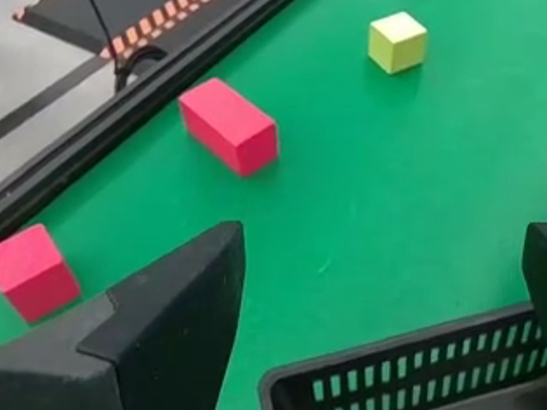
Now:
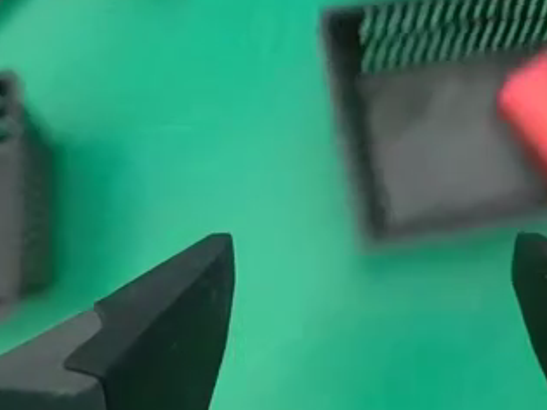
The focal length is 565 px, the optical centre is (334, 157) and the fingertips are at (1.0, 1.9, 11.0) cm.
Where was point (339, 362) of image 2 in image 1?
out of view
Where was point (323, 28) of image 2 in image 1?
[268, 393]
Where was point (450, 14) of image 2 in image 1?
[417, 363]
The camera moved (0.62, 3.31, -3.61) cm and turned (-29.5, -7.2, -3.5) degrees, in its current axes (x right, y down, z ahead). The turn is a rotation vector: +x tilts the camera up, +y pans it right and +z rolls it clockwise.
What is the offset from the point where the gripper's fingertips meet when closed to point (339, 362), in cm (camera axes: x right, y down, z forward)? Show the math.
Match in image 1: out of view, so can't triangulate
Depth by eye ~ 27.0 cm
Right of the camera = (x - centre x) * depth / focal length = (339 - 334) * 27.0 / 565 = 0.2 cm
Down from the camera = (y - centre y) * depth / focal length = (362 - 157) * 27.0 / 565 = 9.8 cm
From the fingertips = (right, down, depth) - fingertips = (0.2, 9.8, 27.0) - (1.0, 1.9, 11.0) = (-0.8, 7.9, 16.0) cm
Between the fingers? no
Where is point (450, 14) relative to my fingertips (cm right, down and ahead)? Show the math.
Match in image 1: (417, 363)
Lens distortion: small
Corrected for the turn = (417, 363) rotated by (29.5, 7.2, 3.5) degrees = (483, 71)
Parallax in y = 71 - 14 = 57 px
Pixels from centre = 71 - 157 = -86 px
Depth = (focal length * move down - pixels from centre * move ahead) / parallax = (565 * 3.31 - (-86) * (-3.61)) / 57 = (1870.15 - 310.46) / 57 = 1559.69 / 57 = 27.4 cm
Right of the camera = (x - centre x) * depth / focal length = (450 - 334) * 27.4 / 565 = 5.6 cm
Down from the camera = (y - centre y) * depth / focal length = (14 - 157) * 27.4 / 565 = -6.9 cm
From the fingertips = (right, down, depth) - fingertips = (5.6, -6.9, 27.4) - (1.0, 1.9, 11.0) = (4.6, -8.8, 16.4) cm
Between the fingers? no
